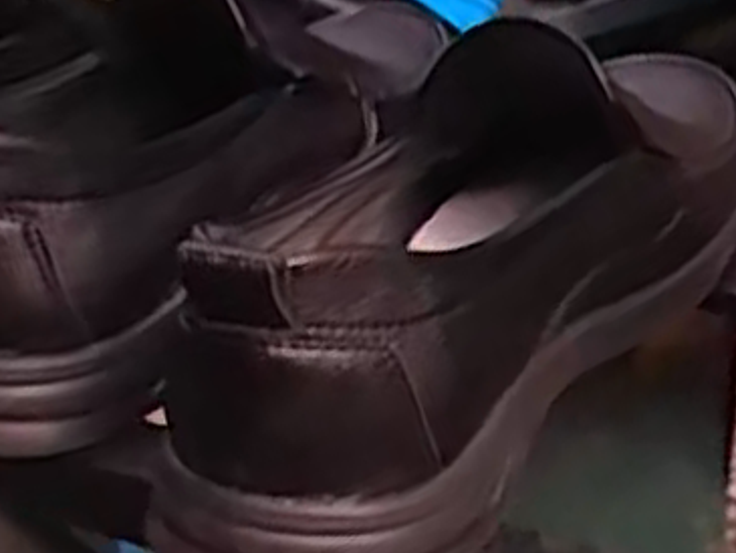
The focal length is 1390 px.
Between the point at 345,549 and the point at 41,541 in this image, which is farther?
the point at 41,541

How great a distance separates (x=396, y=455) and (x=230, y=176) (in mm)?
131

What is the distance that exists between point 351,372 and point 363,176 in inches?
3.99

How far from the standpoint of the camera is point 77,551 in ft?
5.828

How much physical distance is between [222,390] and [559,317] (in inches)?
4.28

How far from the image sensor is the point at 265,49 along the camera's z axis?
447 millimetres

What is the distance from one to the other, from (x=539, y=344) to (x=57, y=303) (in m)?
0.137

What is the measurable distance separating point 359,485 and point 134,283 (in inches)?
4.83

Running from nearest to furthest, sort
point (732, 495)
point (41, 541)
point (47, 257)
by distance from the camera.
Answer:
point (47, 257) → point (732, 495) → point (41, 541)

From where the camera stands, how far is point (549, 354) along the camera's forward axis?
0.387 meters

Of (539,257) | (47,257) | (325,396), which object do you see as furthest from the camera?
(47,257)

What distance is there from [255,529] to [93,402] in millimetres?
98

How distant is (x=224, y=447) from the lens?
1.043 ft

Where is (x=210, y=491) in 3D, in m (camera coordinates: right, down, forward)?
(-0.036, 0.050, 0.325)

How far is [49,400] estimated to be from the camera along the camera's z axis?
392mm

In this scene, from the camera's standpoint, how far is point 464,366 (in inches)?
13.25

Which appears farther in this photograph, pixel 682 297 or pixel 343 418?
pixel 682 297

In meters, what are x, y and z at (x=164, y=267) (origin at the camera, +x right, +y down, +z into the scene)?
(-0.059, -0.003, 0.410)

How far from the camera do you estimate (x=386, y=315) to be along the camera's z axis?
31.8 cm

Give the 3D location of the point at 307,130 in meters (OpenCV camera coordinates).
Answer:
(-0.019, -0.047, 0.447)

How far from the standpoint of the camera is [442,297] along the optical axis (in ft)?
1.073

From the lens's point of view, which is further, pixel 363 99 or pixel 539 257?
pixel 363 99

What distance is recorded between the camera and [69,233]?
1.315 feet
